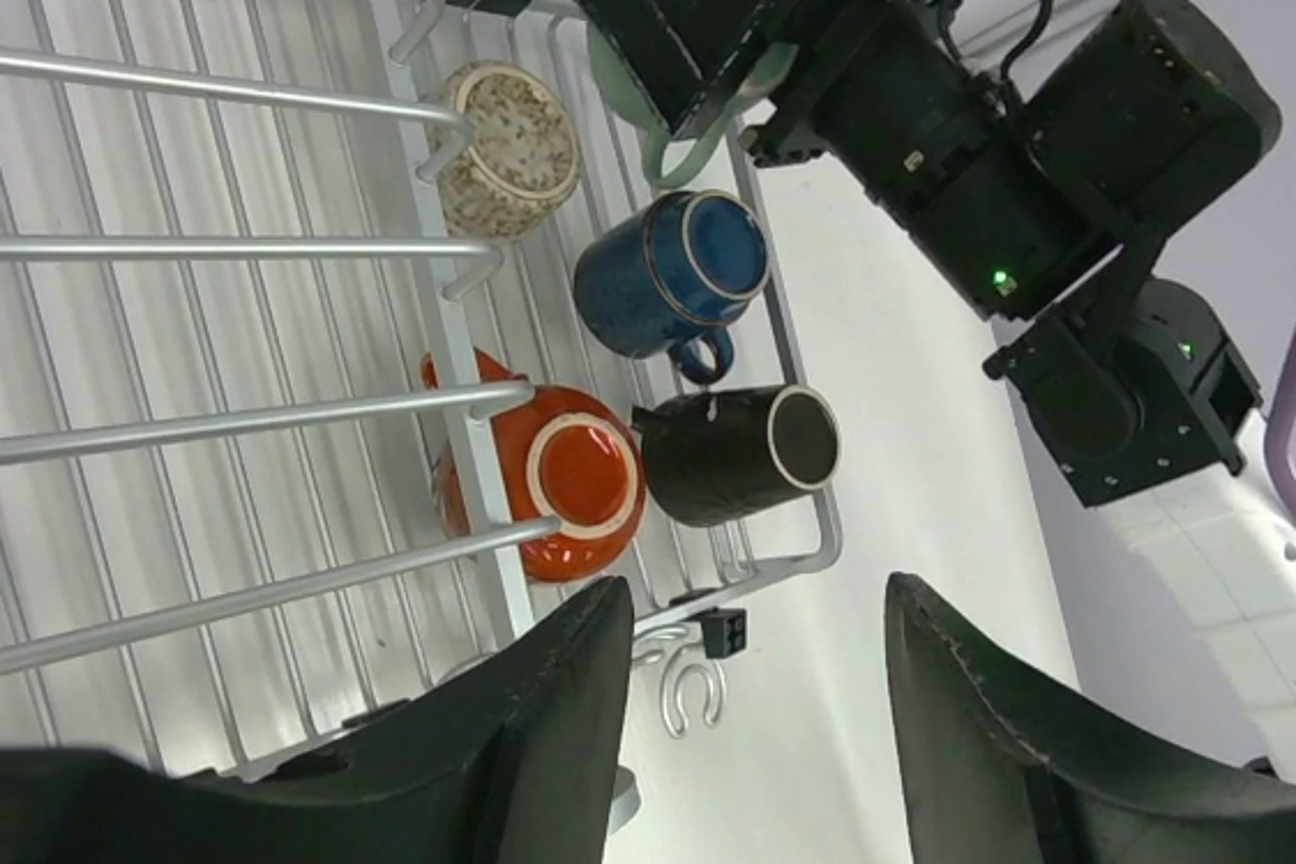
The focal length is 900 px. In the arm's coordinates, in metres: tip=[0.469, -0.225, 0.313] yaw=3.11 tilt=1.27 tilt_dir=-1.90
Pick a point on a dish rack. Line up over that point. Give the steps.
Dish rack: pixel (151, 475)
Going straight down, the gripper lands at: (259, 680)
Gap right in the picture ≈ -0.050 m
Gap up in the picture ≈ 0.073 m
Picture right, in the arm's axes = (cos(yaw), sin(yaw)) = (cos(3.11), sin(3.11)) = (-1.000, 0.032)
Picture up, in the arm's axes = (-sin(yaw), cos(yaw)) = (-0.032, -1.000)
Move = gap right · picture right + gap up · picture up = -0.050 · (-1.000, 0.032) + 0.073 · (-0.032, -1.000) = (0.048, -0.075) m
New position = tip + move = (0.469, -0.225) + (0.048, -0.075) = (0.517, -0.300) m
Length of the move = √(0.048² + (-0.075)²) = 0.089 m
Already lined up (within 0.02 m)? 0.089 ≥ 0.02, so no
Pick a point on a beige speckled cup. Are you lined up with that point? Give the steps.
Beige speckled cup: pixel (515, 176)
Going straight down, the gripper lands at: (259, 680)
Gap right in the picture ≈ 0.046 m
Gap up in the picture ≈ 0.206 m
Picture right, in the arm's axes = (cos(yaw), sin(yaw)) = (cos(3.11), sin(3.11)) = (-1.000, 0.032)
Picture up, in the arm's axes = (-sin(yaw), cos(yaw)) = (-0.032, -1.000)
Move = gap right · picture right + gap up · picture up = 0.046 · (-1.000, 0.032) + 0.206 · (-0.032, -1.000) = (-0.053, -0.205) m
New position = tip + move = (0.469, -0.225) + (-0.053, -0.205) = (0.416, -0.430) m
Length of the move = √((-0.053)² + (-0.205)²) = 0.212 m
Lined up (within 0.02 m)? 0.212 ≥ 0.02, so no
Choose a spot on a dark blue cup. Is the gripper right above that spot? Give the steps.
Dark blue cup: pixel (662, 284)
Going straight down, the gripper lands at: (259, 680)
Gap right in the picture ≈ 0.108 m
Gap up in the picture ≈ 0.169 m
Picture right, in the arm's axes = (cos(yaw), sin(yaw)) = (cos(3.11), sin(3.11)) = (-1.000, 0.032)
Picture up, in the arm's axes = (-sin(yaw), cos(yaw)) = (-0.032, -1.000)
Move = gap right · picture right + gap up · picture up = 0.108 · (-1.000, 0.032) + 0.169 · (-0.032, -1.000) = (-0.113, -0.166) m
New position = tip + move = (0.469, -0.225) + (-0.113, -0.166) = (0.356, -0.391) m
Length of the move = √((-0.113)² + (-0.166)²) = 0.201 m
Lined up (within 0.02 m)? 0.201 ≥ 0.02, so no
